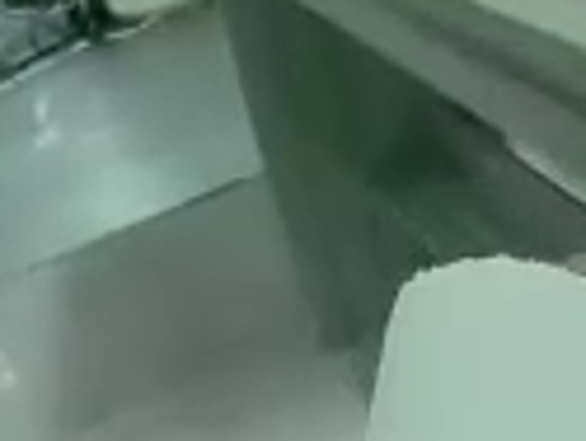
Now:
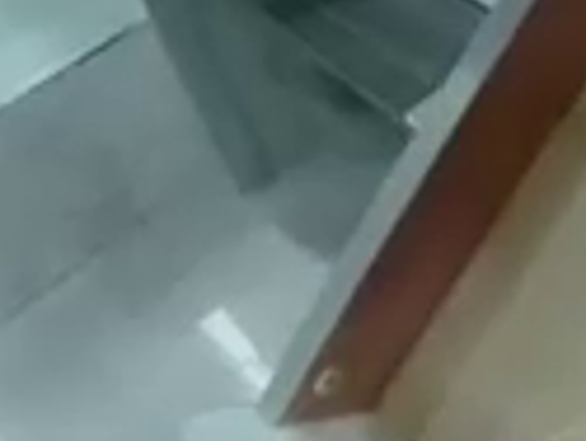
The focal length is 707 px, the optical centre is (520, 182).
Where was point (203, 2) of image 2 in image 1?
[315, 165]
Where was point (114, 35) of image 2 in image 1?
[229, 182]
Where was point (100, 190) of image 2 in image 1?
[187, 326]
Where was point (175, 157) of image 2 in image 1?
[264, 307]
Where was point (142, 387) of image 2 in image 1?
out of view
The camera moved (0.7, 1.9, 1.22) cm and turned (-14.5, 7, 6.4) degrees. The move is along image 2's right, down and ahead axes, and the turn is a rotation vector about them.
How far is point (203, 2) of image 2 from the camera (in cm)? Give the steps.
In image 1: (315, 165)
Lens distortion: too large to triangulate
Depth by eye: about 94.6 cm
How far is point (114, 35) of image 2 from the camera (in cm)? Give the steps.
In image 1: (229, 182)
Lens distortion: too large to triangulate
Depth by eye: about 102.3 cm
